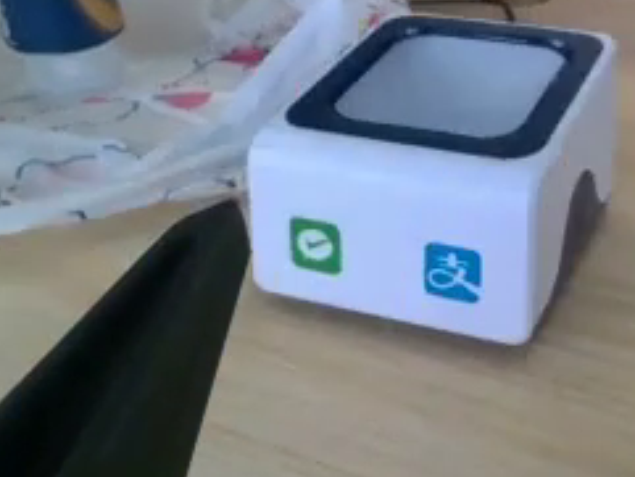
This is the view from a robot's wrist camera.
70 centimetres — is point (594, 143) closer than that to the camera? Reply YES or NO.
YES

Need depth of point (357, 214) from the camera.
Roughly 27.6 centimetres.

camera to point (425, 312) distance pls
I'd estimate 27.7 centimetres.

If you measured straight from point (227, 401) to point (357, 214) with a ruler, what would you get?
Approximately 6.8 centimetres.

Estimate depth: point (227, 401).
The depth is 27.1 centimetres.

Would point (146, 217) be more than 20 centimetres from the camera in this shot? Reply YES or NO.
YES

